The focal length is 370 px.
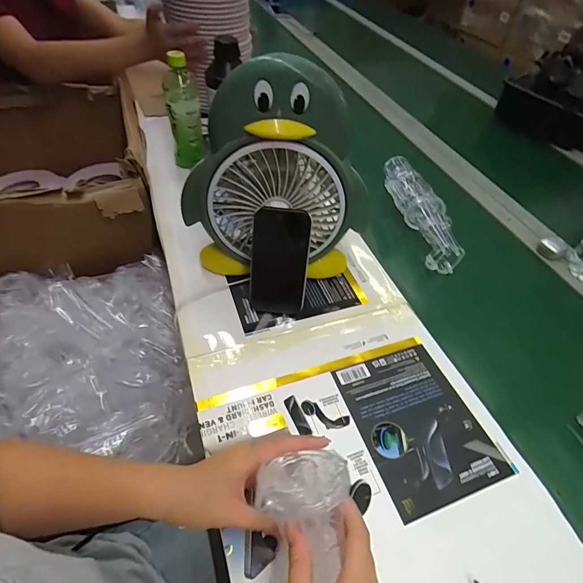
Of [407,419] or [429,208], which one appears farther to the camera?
[429,208]

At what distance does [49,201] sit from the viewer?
2.188 feet

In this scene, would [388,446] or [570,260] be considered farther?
[570,260]

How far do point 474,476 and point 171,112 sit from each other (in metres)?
0.743

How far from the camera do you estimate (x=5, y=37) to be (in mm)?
850

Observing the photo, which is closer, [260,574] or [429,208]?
[260,574]

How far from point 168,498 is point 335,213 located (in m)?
0.384

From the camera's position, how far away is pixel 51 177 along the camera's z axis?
104.3cm

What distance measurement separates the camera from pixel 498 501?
0.393 meters

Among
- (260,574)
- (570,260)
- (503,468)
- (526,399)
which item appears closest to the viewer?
(260,574)

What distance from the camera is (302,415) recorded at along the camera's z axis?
445 mm

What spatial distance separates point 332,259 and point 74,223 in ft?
1.601

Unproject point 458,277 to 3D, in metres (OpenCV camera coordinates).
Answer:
(0.369, -0.031, 0.825)

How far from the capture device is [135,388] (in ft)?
1.841

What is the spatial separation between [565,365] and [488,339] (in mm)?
146

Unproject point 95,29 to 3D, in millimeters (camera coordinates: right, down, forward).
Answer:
(-550, -734, 1046)

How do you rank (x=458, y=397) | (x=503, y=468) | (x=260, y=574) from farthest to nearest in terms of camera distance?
(x=458, y=397), (x=503, y=468), (x=260, y=574)

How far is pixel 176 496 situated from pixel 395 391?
11.07 inches

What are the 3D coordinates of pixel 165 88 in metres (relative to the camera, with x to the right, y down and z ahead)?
(-0.227, -0.366, 0.671)

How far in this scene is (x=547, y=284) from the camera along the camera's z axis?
757 mm

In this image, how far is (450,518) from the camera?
0.382 metres

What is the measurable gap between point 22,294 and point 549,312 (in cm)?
98.4

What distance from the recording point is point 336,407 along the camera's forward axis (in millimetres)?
457
